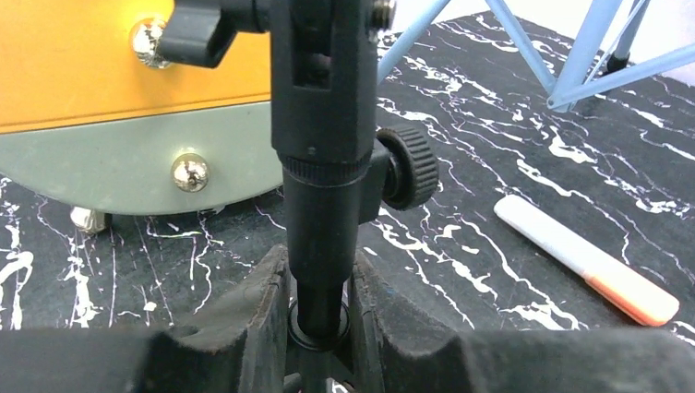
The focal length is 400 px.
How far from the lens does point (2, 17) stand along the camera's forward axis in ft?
0.524

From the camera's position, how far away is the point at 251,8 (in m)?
0.073

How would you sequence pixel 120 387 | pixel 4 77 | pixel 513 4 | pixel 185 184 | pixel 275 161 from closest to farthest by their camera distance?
1. pixel 120 387
2. pixel 4 77
3. pixel 185 184
4. pixel 275 161
5. pixel 513 4

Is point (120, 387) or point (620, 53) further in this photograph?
point (620, 53)

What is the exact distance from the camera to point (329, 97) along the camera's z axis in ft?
0.243

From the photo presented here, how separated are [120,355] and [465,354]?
0.030 meters

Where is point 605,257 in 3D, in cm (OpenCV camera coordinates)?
(16.2, 3.9, 25.6)

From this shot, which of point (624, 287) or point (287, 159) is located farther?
point (624, 287)

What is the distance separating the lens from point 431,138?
14.64 inches

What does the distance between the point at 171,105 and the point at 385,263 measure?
0.528ft

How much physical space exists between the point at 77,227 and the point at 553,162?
383 mm

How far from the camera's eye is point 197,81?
0.671 ft

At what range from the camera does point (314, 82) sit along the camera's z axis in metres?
0.074

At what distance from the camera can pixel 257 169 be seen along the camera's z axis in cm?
25.6

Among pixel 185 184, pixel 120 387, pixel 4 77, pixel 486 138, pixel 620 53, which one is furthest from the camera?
pixel 620 53

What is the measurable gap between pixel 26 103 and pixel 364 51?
0.196 meters

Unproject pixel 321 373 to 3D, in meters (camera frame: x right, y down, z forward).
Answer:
(-0.008, 0.057, 0.126)

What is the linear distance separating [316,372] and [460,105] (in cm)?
35.3

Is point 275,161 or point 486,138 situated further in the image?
point 486,138

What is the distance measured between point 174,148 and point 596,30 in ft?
1.065

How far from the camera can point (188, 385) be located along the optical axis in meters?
0.044

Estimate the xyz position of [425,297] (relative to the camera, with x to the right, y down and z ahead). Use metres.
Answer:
(0.048, 0.063, 0.248)

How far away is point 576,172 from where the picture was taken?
34.8cm
